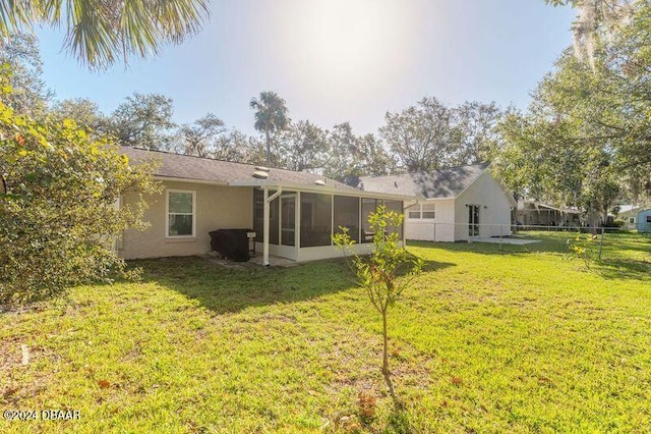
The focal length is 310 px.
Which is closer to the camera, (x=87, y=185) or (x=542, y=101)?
(x=87, y=185)

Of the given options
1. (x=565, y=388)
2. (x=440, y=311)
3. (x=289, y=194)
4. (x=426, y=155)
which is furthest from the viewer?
(x=426, y=155)

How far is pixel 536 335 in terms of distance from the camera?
4.22m

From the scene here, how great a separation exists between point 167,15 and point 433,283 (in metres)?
6.68

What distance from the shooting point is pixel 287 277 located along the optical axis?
7.41m

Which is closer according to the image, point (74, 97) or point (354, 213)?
point (354, 213)

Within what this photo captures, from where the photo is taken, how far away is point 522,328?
4465 mm

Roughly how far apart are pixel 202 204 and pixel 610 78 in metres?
14.9

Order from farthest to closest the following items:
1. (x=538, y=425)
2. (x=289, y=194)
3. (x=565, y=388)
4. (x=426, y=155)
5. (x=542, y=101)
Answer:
(x=426, y=155) → (x=542, y=101) → (x=289, y=194) → (x=565, y=388) → (x=538, y=425)

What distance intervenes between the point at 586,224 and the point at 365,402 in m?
39.8

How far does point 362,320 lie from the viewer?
15.1ft

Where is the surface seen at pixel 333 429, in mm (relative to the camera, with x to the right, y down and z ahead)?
(58, 1609, 2369)

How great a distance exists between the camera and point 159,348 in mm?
3557

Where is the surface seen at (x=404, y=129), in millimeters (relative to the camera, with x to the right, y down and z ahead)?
(7930, -8749, 31406)

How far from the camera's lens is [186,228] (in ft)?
32.4

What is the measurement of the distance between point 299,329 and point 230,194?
7472 mm

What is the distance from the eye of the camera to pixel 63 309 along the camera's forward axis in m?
4.57

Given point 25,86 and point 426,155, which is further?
point 426,155

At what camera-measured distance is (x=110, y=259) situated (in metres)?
3.23

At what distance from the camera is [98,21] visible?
3.13 meters

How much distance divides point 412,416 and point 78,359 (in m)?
3.37

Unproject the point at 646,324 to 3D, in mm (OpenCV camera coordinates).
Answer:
(4798, 1604, 4668)

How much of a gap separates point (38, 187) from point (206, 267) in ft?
20.6
